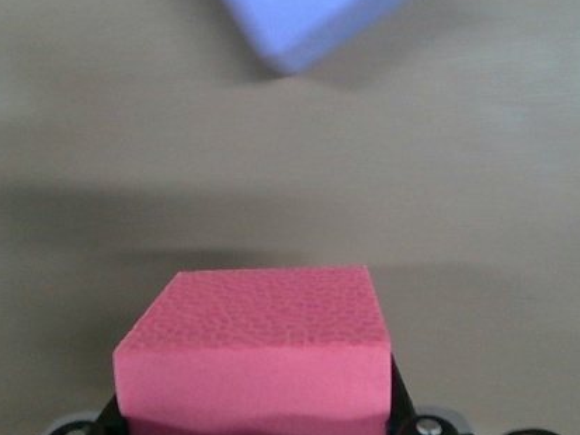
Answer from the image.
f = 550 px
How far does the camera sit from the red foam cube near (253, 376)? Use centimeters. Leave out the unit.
11.8
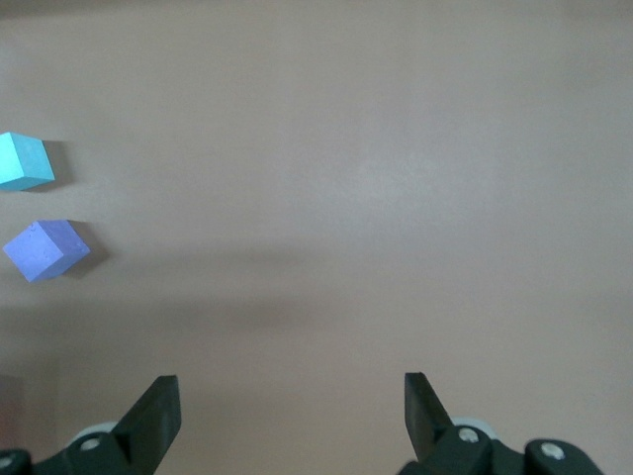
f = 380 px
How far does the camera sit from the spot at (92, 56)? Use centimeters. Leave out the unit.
55.0
